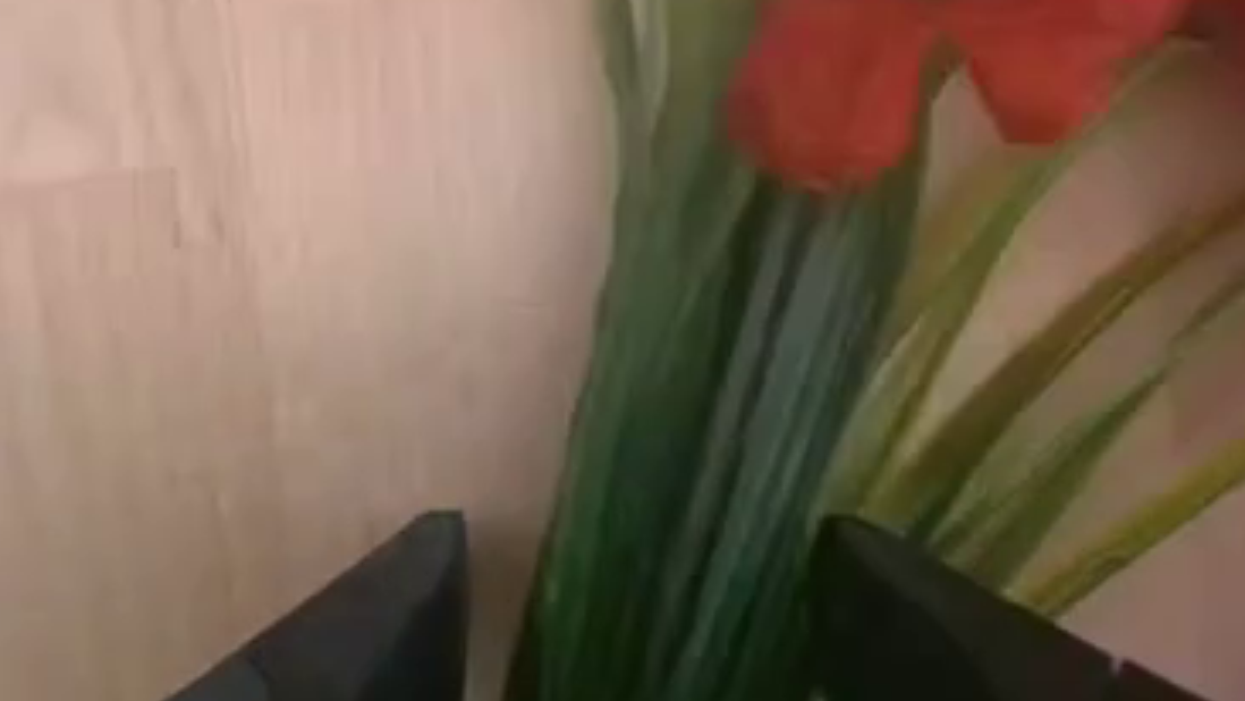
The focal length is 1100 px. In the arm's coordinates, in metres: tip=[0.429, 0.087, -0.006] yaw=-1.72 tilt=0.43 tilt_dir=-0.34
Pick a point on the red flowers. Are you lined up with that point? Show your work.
Red flowers: at (743, 467)
Spot straight below the gripper: (640, 579)
Gap right in the image ≈ 0.008 m
Gap up in the image ≈ 0.011 m
Image right, in the arm's axes = (cos(yaw), sin(yaw)) = (cos(-1.72), sin(-1.72)) = (-0.149, -0.989)
Image up, in the arm's axes = (-sin(yaw), cos(yaw)) = (0.989, -0.149)
Move = gap right × image right + gap up × image up = 0.008 × (-0.149, -0.989) + 0.011 × (0.989, -0.149) = (0.010, -0.010) m
Goal = tip + move = (0.429, 0.087) + (0.010, -0.010) = (0.439, 0.077) m
Distance to move = √(0.010² + (-0.010)²) = 0.014 m
Lined up (within 0.02 m)? 0.014 < 0.02, so yes
